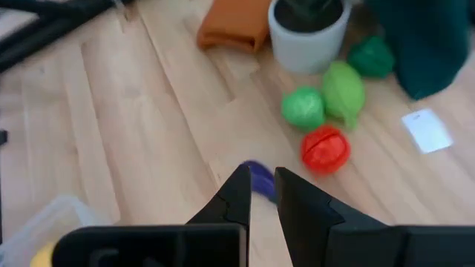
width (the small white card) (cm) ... 4.0
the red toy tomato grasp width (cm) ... 5.0
